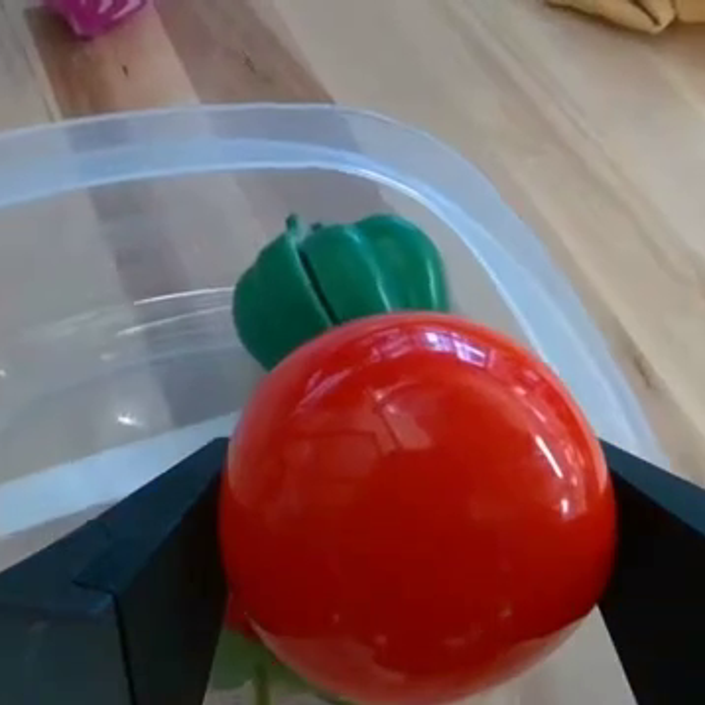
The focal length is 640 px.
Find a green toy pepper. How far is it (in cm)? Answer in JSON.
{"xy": [339, 280], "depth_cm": 11.8}
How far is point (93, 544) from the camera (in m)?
0.069
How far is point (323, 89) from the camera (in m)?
0.221
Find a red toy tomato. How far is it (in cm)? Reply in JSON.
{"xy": [412, 501], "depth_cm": 7.2}
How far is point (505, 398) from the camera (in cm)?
7.6
